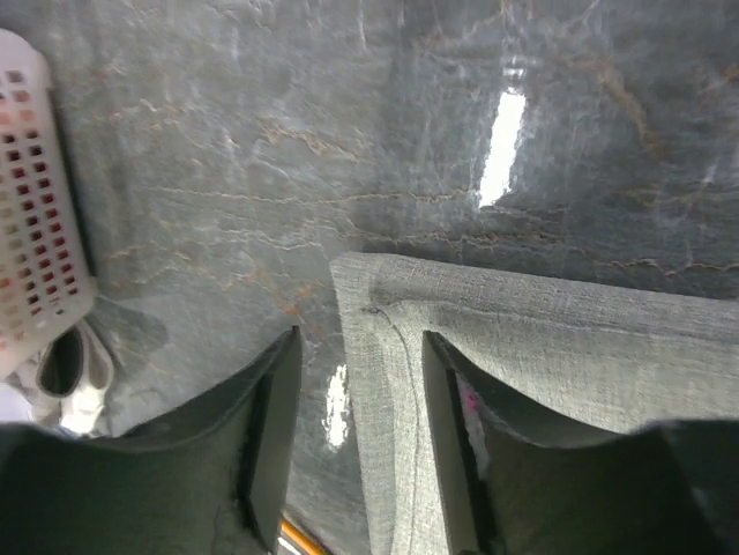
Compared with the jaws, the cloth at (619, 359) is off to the right.
